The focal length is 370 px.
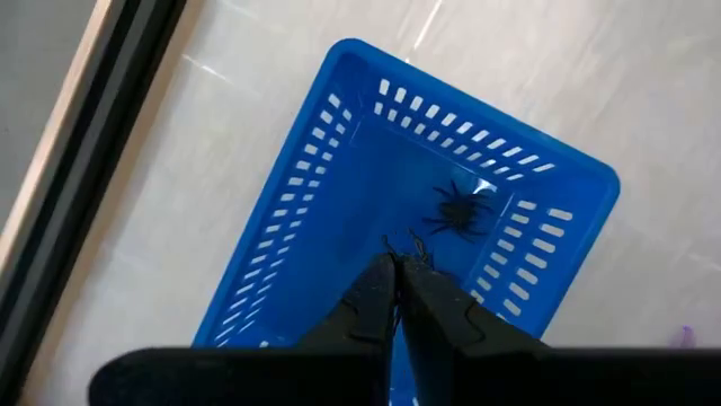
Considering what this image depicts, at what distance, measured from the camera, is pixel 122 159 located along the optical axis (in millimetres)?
190

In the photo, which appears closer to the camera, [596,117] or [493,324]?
[493,324]

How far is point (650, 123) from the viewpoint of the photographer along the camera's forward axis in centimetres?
18.0

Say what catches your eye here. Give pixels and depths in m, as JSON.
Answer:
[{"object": "blue basket", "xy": [337, 124], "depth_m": 0.161}]

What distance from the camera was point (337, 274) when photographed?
187mm

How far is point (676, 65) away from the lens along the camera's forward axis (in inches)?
6.97

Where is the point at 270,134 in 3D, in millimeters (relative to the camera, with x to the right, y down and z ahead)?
(-48, -37, 187)

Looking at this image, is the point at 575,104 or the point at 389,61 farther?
the point at 575,104

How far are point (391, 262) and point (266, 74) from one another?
13.0 centimetres

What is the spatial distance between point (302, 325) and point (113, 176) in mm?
127

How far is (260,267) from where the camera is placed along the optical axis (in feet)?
0.51

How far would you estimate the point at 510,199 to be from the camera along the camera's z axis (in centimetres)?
17.8

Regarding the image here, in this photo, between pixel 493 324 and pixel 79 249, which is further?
pixel 79 249

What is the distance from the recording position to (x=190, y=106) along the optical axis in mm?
187

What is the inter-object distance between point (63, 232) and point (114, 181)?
0.04 metres

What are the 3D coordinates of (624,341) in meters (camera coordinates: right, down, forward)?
(0.137, 0.071, 0.190)

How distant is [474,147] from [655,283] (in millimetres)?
126

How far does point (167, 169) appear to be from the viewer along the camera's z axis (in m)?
0.19
